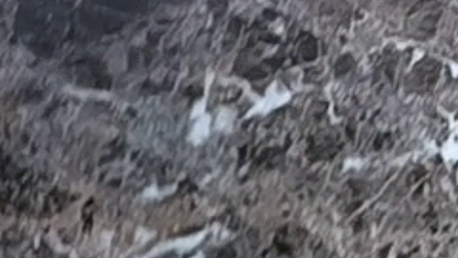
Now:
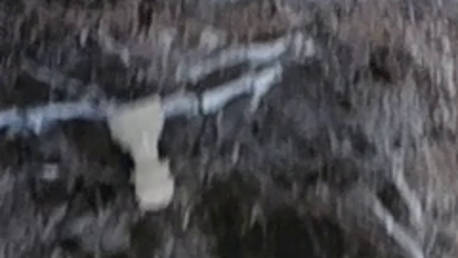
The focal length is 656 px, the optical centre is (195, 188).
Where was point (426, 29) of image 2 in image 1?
[318, 205]
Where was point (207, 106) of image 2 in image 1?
out of view
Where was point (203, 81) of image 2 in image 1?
out of view
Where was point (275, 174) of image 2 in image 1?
out of view
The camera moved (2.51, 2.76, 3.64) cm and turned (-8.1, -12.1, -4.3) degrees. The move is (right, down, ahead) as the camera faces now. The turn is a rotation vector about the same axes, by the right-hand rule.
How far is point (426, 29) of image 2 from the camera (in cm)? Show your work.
Match in image 1: (318, 205)
Lens distortion: too large to triangulate
Depth ≈ 19.0 cm
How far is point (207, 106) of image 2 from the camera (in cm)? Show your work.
Match in image 1: out of view, so can't triangulate
Depth ≈ 18.5 cm
